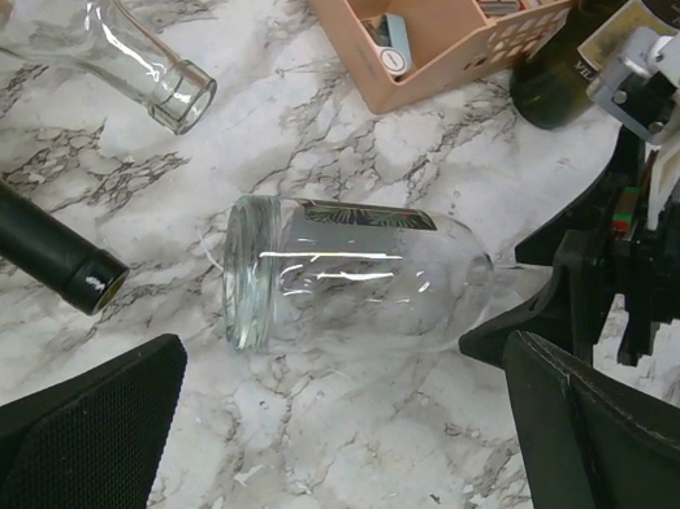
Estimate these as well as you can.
> What is the depth value of the spot at (141, 29) (cm)?
25 cm.
> Is the camera more than 20 cm away from the spot at (203, 461)? Answer yes or no.
Yes.
> Camera distance of the spot at (252, 296) (cm)?
30 cm.
> is the spot at (336, 149) closer than 20 cm to the camera
Answer yes or no.
No.
> Please report the distance between the lens and the spot at (411, 87). [cm]
43 cm.
> From the camera's point of view, is the spot at (561, 221) more than 27 cm away? Answer yes or no.
Yes.
> depth from camera for the spot at (342, 190)
[cm]
42 cm.
